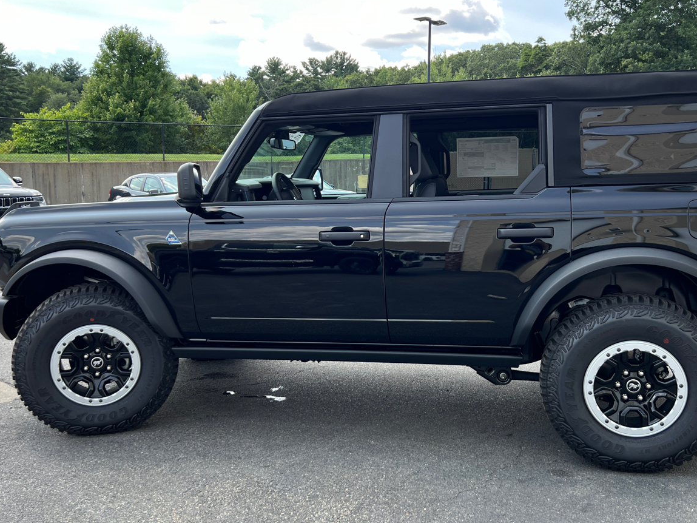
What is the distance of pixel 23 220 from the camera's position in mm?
4144

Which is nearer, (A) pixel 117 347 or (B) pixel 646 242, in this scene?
(B) pixel 646 242

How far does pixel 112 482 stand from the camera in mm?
3400

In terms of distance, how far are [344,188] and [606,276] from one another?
1.54 meters

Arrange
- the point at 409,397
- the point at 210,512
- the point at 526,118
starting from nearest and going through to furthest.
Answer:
the point at 210,512 < the point at 526,118 < the point at 409,397

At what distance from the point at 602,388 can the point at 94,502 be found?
96.2 inches

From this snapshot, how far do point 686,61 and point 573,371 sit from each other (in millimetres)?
48065

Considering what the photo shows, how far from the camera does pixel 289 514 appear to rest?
3.01m

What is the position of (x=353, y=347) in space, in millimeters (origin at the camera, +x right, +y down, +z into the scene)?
(31, 472, 3775)

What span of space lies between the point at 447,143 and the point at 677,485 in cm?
215

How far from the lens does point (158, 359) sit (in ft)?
12.9

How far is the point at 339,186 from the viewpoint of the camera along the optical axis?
414cm

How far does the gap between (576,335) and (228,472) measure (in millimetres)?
1852

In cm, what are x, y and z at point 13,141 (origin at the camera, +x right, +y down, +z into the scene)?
(-1298, -466, 2796)

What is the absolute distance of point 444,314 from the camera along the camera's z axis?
11.6 ft

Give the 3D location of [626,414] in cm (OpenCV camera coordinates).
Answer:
(135, 74, 328)

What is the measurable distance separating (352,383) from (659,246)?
2.47m

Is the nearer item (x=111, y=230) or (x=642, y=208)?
(x=642, y=208)

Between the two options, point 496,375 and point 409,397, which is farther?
point 409,397

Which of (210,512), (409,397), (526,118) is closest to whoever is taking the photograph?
(210,512)

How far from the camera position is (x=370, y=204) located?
12.0 ft

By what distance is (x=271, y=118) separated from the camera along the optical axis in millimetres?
3919

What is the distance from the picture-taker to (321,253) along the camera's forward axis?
143 inches
